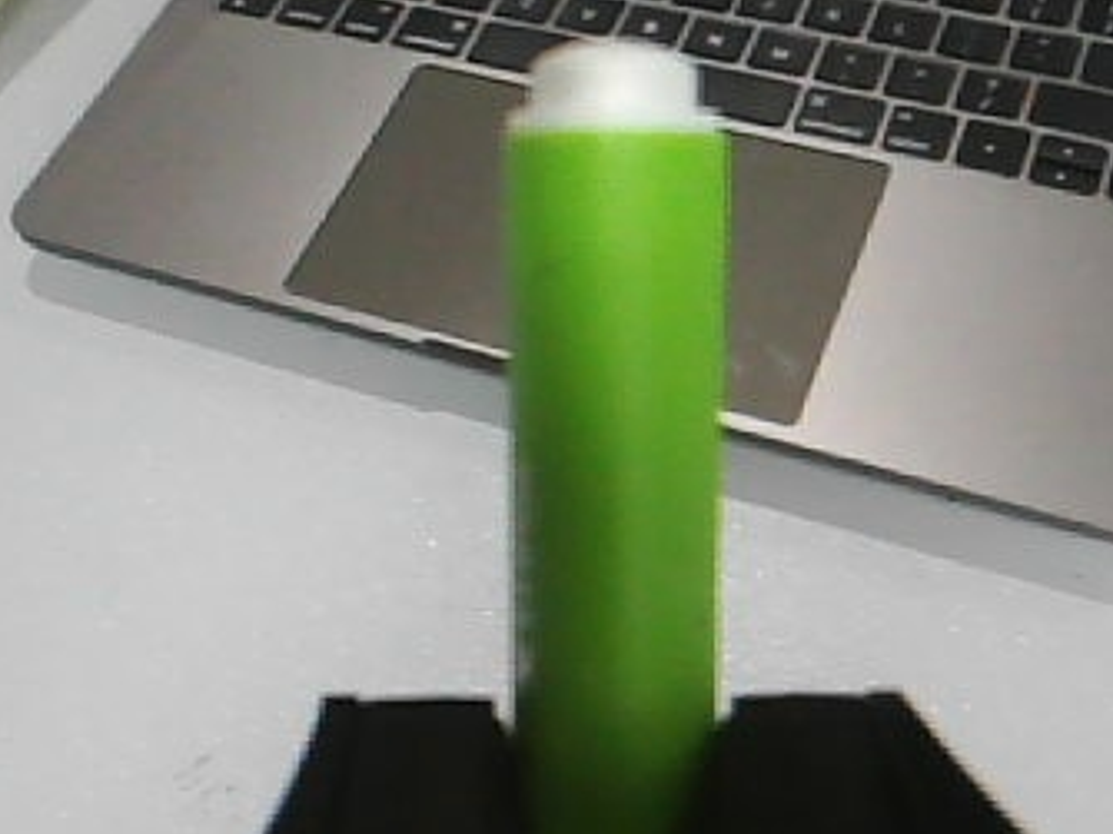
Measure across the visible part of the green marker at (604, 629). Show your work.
True span: about 1.3 cm
Opposite edges: (519, 629), (715, 629)
Span in the image = 715 - 519 = 196 px
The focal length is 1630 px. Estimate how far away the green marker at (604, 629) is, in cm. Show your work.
Distance = focal length * true span / span in the image = 1630 * 1.3 / 196 = 10.8 cm
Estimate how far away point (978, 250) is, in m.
0.400
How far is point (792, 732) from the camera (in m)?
0.110
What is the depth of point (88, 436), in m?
0.407
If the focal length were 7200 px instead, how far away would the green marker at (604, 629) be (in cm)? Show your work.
Distance = focal length * true span / span in the image = 7200 * 1.3 / 196 = 47.8 cm
